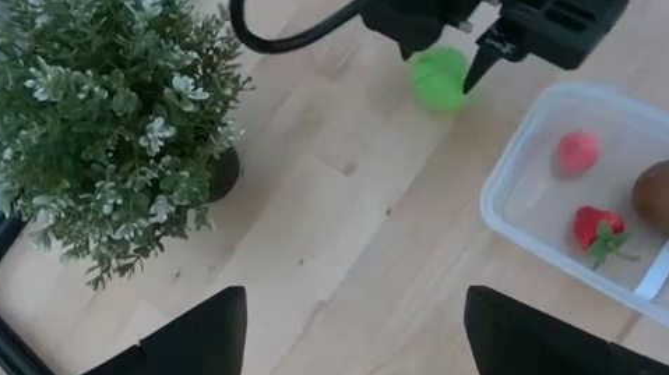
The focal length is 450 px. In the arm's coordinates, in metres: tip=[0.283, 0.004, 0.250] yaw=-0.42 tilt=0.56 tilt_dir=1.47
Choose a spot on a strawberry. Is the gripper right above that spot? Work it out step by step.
Strawberry: pixel (595, 230)
Spot straight below the gripper: (395, 314)
Gap right in the image ~ 0.141 m
Gap up in the image ~ 0.057 m
Image right, in the arm's axes = (cos(yaw), sin(yaw)) = (cos(-0.42), sin(-0.42)) = (0.913, -0.408)
Image up, in the arm's axes = (-sin(yaw), cos(yaw)) = (0.408, 0.913)
Move = gap right * image right + gap up * image up = 0.141 * (0.913, -0.408) + 0.057 * (0.408, 0.913) = (0.152, -0.005) m
New position = tip + move = (0.283, 0.004) + (0.152, -0.005) = (0.435, -0.001) m
Length of the move = sqrt(0.152**2 + (-0.005)**2) = 0.152 m
Lined up (within 0.02 m)? 0.152 >= 0.02, so no
